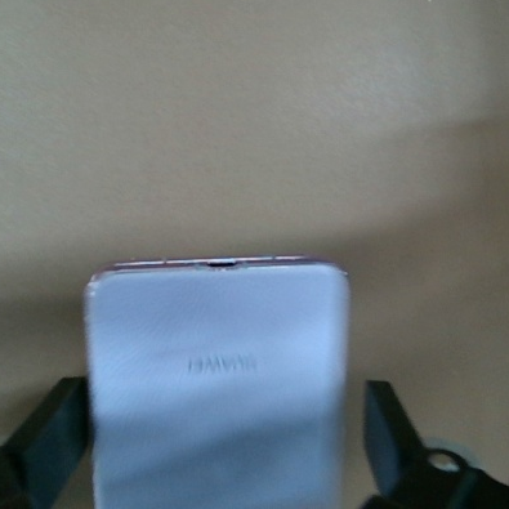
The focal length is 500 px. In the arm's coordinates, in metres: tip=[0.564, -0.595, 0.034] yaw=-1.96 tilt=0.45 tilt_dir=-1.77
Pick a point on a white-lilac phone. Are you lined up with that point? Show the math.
White-lilac phone: at (214, 369)
Spot straight below the gripper: (226, 394)
Error right in the image ≈ -0.012 m
Error up in the image ≈ 0.017 m
Image right, in the arm's axes = (cos(yaw), sin(yaw)) = (cos(-1.96), sin(-1.96)) = (-0.379, -0.925)
Image up, in the arm's axes = (-sin(yaw), cos(yaw)) = (0.925, -0.379)
Move = error right * image right + error up * image up = -0.012 * (-0.379, -0.925) + 0.017 * (0.925, -0.379) = (0.020, 0.005) m
Goal = tip + move = (0.564, -0.595) + (0.020, 0.005) = (0.584, -0.590) m
Distance to move = sqrt(0.020^2 + 0.005^2) = 0.021 m
Lined up (within 0.02 m)? 0.021 >= 0.02, so no
